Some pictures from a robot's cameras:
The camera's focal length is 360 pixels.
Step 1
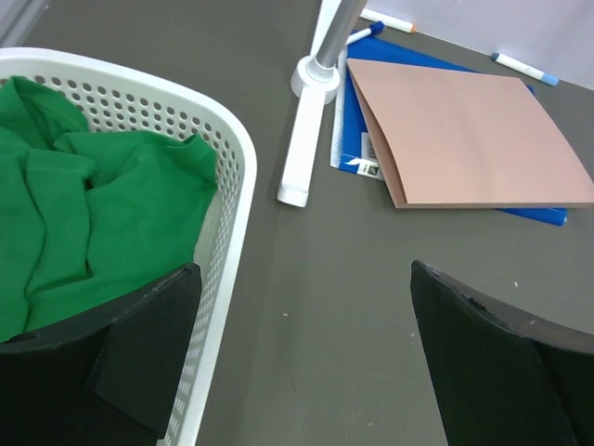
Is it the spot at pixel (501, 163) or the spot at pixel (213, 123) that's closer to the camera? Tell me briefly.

The nearer one is the spot at pixel (213, 123).

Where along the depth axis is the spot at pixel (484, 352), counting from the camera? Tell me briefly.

The depth is 8.7 centimetres.

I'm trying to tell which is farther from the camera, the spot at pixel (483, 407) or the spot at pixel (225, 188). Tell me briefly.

The farther one is the spot at pixel (225, 188).

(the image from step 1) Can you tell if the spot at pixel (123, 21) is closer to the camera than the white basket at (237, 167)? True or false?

False

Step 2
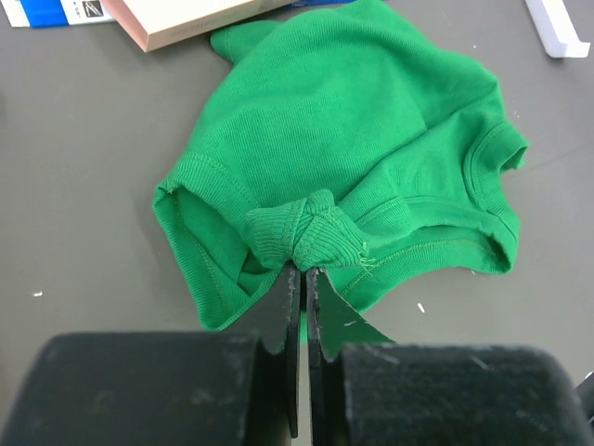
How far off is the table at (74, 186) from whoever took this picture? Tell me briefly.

Roughly 22.2 centimetres from the viewpoint.

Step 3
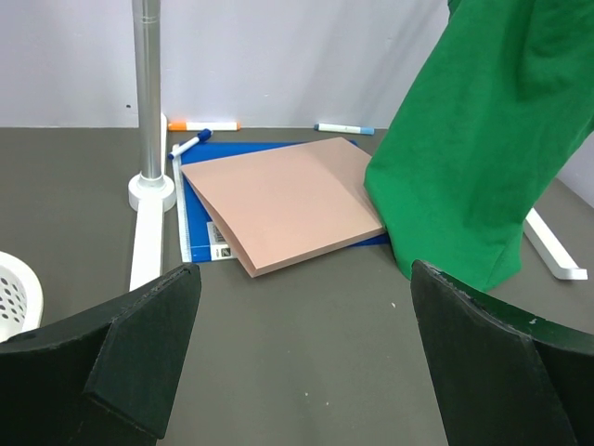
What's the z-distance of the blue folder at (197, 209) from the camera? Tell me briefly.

About 47.8 centimetres from the camera.

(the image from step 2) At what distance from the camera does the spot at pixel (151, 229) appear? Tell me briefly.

Estimated at 22.9 centimetres.

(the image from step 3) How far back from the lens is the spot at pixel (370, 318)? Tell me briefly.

It's roughly 41.7 centimetres from the lens.

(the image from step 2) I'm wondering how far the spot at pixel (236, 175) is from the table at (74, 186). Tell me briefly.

Somewhere around 10.1 centimetres.

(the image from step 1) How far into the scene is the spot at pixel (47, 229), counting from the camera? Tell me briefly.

27.0 centimetres.

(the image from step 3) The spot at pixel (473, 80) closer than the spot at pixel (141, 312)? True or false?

False

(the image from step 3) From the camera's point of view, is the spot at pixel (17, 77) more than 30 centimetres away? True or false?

True

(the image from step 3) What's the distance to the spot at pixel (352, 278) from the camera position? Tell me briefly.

About 45.4 centimetres.

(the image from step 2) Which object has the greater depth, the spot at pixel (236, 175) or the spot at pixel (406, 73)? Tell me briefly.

I think the spot at pixel (406, 73).

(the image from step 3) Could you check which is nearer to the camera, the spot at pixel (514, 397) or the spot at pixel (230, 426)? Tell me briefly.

The spot at pixel (514, 397).

